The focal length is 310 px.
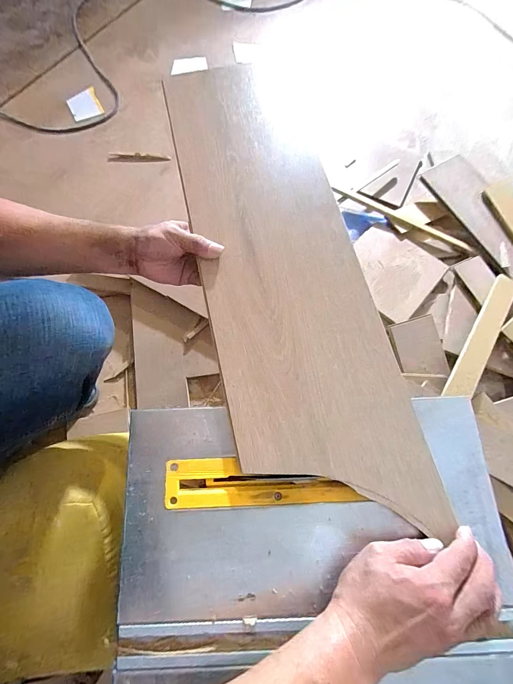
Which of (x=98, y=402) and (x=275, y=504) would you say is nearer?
(x=275, y=504)

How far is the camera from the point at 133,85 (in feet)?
3.215

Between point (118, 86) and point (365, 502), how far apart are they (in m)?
1.344

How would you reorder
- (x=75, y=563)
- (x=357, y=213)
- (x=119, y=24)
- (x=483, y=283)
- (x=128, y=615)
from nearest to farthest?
(x=128, y=615), (x=75, y=563), (x=483, y=283), (x=357, y=213), (x=119, y=24)

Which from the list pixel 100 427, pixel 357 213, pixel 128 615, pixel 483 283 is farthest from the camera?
pixel 357 213

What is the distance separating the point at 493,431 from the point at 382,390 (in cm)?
39.3

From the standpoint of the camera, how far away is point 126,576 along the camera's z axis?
305mm

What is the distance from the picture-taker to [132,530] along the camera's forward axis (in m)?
0.317

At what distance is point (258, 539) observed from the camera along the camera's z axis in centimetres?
31.5

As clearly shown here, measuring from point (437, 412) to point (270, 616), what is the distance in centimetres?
27.7

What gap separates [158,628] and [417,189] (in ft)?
3.283

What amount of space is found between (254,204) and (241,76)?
0.855ft

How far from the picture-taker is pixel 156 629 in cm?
29.5

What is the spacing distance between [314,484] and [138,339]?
484 millimetres

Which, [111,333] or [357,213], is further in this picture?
[357,213]

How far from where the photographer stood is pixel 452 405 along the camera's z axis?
360 millimetres

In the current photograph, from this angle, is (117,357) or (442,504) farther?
(117,357)

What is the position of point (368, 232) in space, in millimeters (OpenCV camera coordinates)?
(278, -276, 772)

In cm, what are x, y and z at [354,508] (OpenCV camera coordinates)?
(10.3, 17.6, 32.5)

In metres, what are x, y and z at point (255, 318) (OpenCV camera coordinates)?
(-0.001, -0.029, 0.378)

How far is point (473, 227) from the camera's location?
765mm

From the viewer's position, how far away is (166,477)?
13.10 inches

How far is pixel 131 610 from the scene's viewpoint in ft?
0.978
